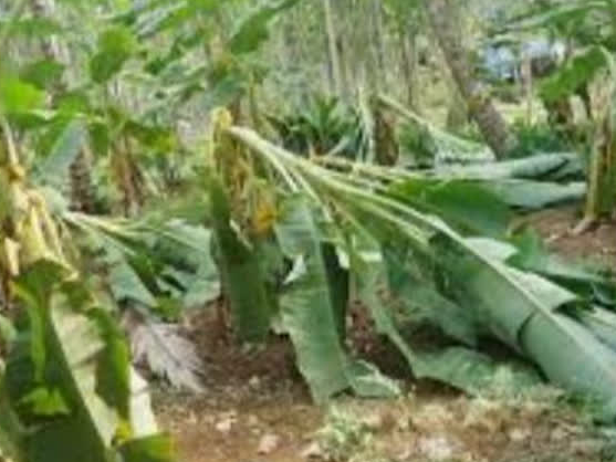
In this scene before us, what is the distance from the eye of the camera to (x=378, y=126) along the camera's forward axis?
735cm

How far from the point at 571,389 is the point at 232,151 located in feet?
5.43

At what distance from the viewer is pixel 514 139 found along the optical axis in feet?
25.7

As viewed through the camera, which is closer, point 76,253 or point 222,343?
point 76,253

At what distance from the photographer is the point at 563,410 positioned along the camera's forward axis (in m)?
3.45

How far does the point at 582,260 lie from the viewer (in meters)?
5.21

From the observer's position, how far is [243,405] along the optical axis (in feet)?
13.8

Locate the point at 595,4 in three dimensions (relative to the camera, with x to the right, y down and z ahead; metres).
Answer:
(1.44, -1.13, 6.08)

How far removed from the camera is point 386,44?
1684 centimetres

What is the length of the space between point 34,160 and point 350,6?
393 inches

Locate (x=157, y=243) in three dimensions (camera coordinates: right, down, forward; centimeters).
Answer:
(-64, 5, 511)

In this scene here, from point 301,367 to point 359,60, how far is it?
1312 cm

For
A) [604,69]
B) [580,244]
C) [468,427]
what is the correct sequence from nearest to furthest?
[468,427] → [580,244] → [604,69]

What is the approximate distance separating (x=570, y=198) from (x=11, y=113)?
278cm

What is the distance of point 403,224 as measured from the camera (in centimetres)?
420

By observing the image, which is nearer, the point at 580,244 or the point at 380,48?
the point at 580,244

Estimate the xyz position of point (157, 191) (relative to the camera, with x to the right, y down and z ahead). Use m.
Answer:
(-1.12, -0.29, 8.94)

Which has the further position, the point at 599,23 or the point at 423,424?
the point at 599,23

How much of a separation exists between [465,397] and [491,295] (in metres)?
0.33

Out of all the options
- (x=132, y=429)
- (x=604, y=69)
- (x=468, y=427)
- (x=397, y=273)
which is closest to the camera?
(x=132, y=429)

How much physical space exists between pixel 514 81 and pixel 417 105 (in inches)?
305

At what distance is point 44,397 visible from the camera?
110 inches

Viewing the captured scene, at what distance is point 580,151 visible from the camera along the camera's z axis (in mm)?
6652
